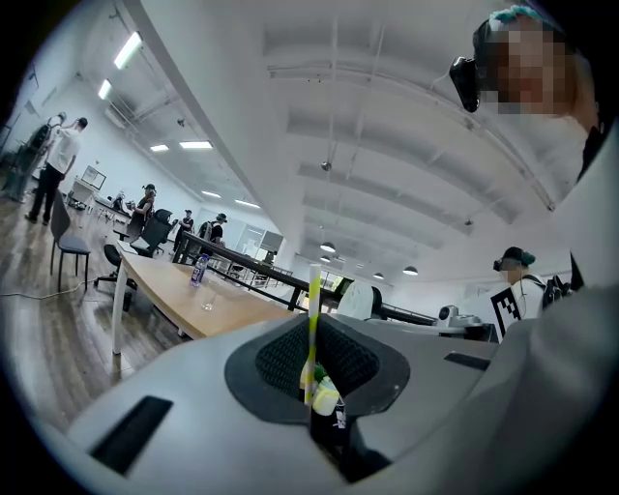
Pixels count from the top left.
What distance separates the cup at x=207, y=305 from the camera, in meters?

Approximately 0.593 meters

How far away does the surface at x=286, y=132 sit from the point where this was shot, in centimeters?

Approximately 258.8 centimeters

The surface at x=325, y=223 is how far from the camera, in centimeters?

Approximately 615.8 centimeters

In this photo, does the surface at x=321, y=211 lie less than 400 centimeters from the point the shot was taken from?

No

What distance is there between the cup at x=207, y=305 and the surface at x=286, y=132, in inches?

Approximately 129.5 inches

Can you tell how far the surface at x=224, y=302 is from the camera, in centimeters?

Approximately 77.6 centimeters

